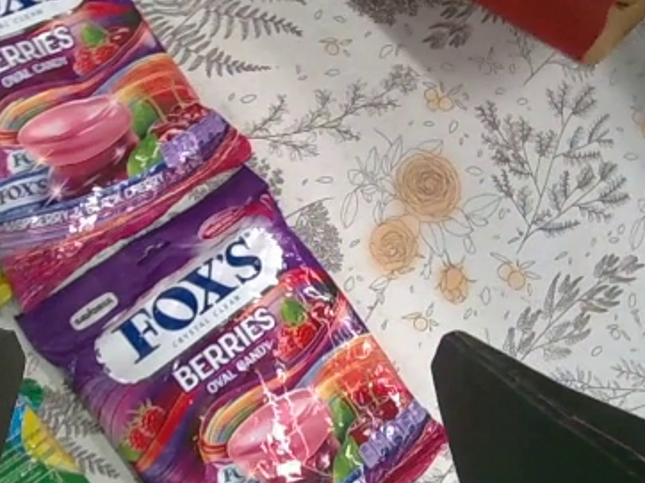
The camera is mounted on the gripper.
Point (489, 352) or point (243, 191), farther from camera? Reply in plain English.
Of point (489, 352) and point (243, 191), the more remote from the camera is point (243, 191).
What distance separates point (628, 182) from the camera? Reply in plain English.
In this image, the depth of point (628, 182) is roughly 43.7cm.
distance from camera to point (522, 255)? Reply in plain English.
In camera coordinates, point (522, 255) has a depth of 40.4cm.
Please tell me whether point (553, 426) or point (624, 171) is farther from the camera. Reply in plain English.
Seen from the camera, of point (553, 426) and point (624, 171) the further one is point (624, 171).
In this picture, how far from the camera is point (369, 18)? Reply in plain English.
Point (369, 18) has a depth from the camera of 40.4cm.
